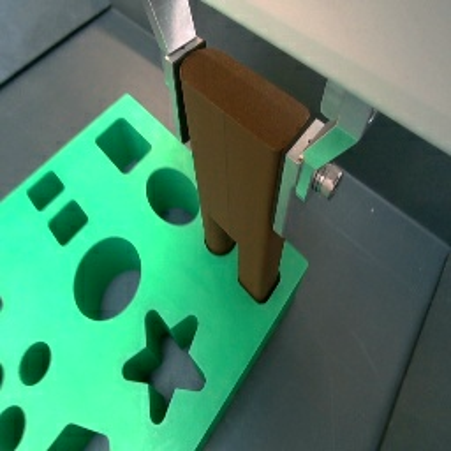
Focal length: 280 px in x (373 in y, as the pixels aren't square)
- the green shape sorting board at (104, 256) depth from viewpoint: 24 cm
